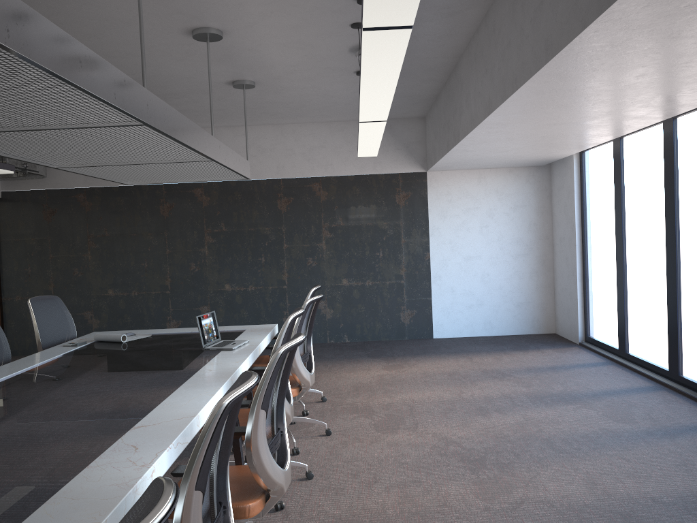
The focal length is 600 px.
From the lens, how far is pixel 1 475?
2344mm

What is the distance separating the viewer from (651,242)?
6.29 metres

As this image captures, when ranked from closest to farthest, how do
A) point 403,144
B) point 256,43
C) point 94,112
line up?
point 94,112
point 256,43
point 403,144

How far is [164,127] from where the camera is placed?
12.0 ft

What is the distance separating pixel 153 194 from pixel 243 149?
5.03 feet

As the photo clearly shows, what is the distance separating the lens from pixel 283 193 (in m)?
9.17

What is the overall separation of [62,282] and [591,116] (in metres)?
7.81

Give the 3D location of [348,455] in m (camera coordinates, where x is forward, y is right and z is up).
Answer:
(4.45, 0.00, -1.43)

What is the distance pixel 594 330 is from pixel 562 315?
3.10ft

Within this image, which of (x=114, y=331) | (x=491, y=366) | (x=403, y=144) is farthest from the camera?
(x=403, y=144)

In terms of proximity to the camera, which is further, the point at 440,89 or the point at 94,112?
the point at 440,89

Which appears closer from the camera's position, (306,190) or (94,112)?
(94,112)

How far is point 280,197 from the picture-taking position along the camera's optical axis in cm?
917

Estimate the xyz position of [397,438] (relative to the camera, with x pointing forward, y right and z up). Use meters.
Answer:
(4.79, 0.39, -1.40)

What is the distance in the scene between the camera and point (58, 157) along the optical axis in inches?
182

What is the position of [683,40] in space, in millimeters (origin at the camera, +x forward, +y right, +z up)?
(3100, 1722, 1134)

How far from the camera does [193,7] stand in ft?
14.6

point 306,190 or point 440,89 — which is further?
point 306,190

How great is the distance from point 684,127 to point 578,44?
10.3 ft

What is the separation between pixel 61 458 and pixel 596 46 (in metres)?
3.21

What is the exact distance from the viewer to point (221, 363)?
431 cm

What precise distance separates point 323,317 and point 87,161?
4966mm

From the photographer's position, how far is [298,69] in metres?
6.22
